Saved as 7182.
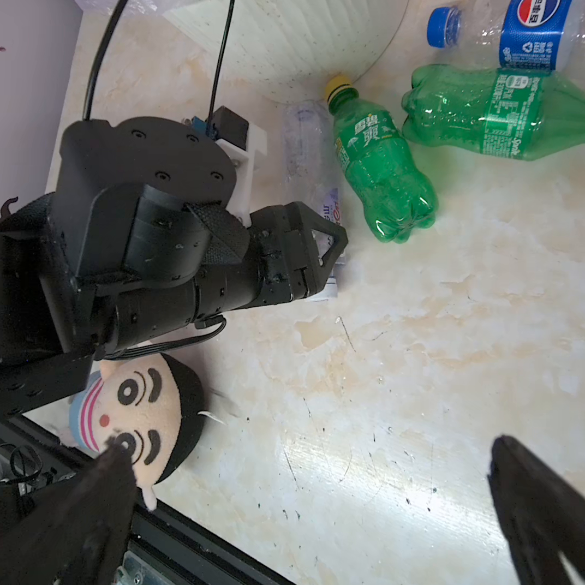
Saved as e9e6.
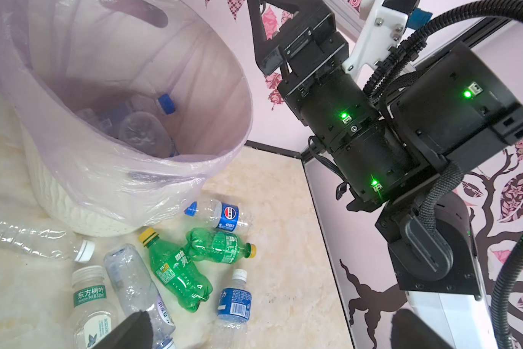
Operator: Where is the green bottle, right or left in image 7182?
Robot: Right.
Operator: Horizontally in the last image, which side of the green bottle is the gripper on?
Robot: Right.
